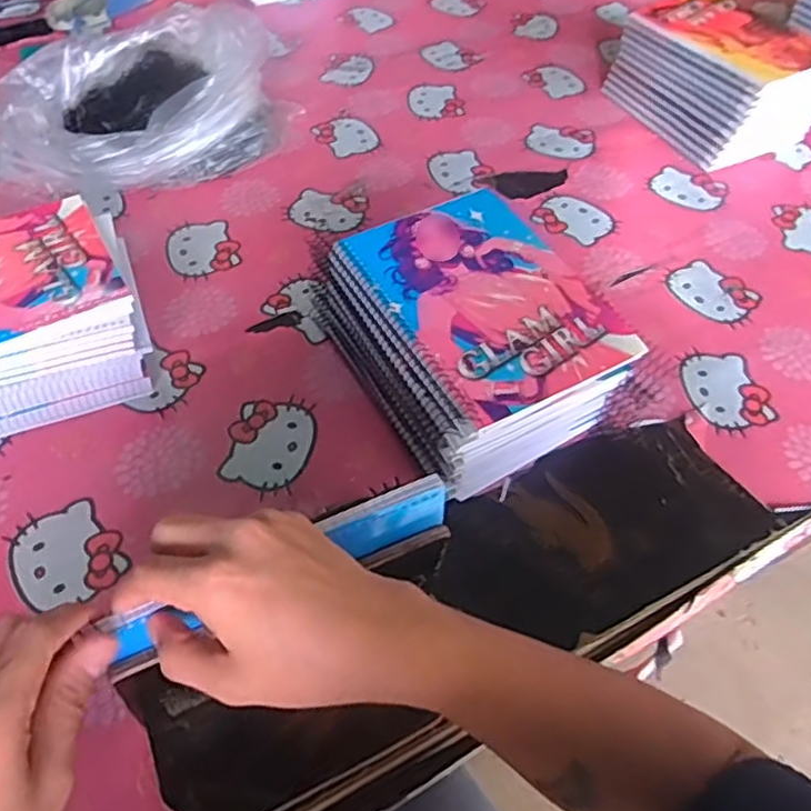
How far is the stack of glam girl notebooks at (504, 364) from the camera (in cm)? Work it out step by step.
Endpoints: (395, 219), (559, 449)
Actual size: about 23.1 cm
Size in pixels = sqrt((559 - 395)^2 + (449 - 219)^2) = 282 px
Focal length: about 700 px
Distance from the camera = focal length * actual size / size in pixels = 700 * 23.1 / 282 = 57.3 cm
